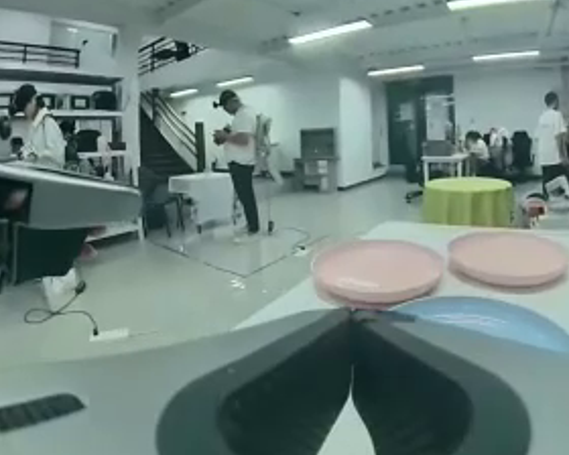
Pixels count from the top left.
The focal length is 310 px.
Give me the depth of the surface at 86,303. 2.2 m
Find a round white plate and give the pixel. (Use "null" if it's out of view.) null
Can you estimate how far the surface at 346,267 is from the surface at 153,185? 3.8 m
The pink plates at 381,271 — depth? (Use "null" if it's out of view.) 0.6 m
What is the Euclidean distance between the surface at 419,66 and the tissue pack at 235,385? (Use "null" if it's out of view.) null
